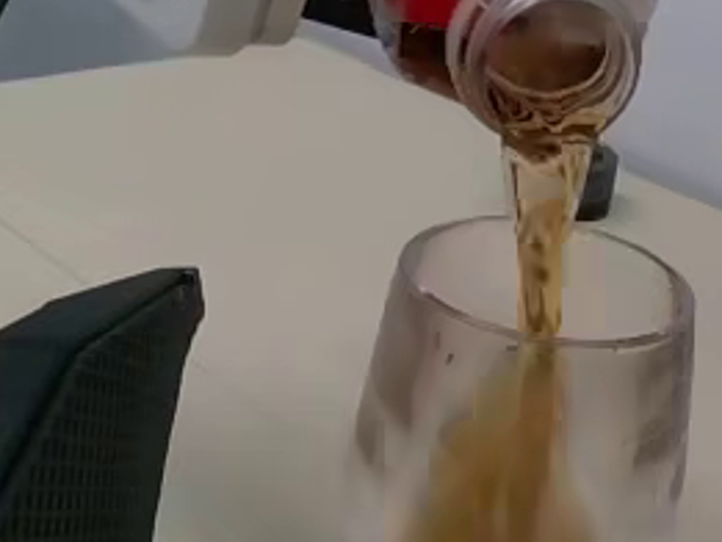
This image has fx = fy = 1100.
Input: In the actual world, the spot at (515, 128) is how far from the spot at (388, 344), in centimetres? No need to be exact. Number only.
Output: 5
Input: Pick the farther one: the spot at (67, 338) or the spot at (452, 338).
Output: spot at (452, 338)
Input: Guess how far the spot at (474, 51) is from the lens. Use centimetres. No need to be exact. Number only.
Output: 20
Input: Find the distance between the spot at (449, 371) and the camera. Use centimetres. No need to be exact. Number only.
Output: 20
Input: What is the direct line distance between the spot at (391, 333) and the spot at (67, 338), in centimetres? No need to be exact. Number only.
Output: 14
